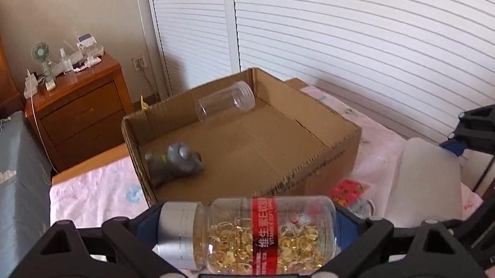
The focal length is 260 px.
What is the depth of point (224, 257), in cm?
11.3
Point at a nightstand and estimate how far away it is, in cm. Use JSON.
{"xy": [80, 115], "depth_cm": 94.0}
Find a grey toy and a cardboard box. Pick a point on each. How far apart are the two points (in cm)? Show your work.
Grey toy: pixel (178, 162), depth ~ 31.6 cm
Cardboard box: pixel (290, 145), depth ~ 37.4 cm
Difference across the image ~ 15.0 cm
Depth difference = 37.4 - 31.6 = 5.8 cm
Distance = sqrt(difference across the image**2 + depth difference**2) = sqrt(15.0**2 + 5.8**2) = 16.1 cm
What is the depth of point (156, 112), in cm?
39.7
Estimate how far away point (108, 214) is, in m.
0.317
